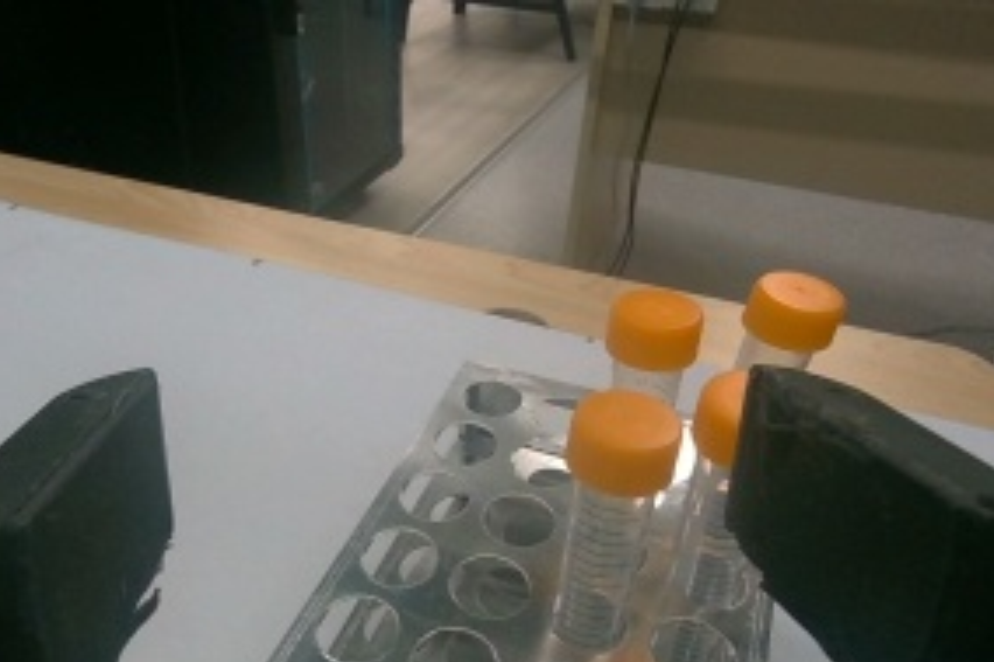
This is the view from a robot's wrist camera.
> Suppose the image is mirrored so that its top and bottom trade places. Is the orange-capped tube located at <656, 316> then on the right or left side?
(A) left
(B) right
B
> To get the orange-capped tube located at <656, 316> more centred, should the arm rotate the camera a bit left?
(A) no
(B) yes
A
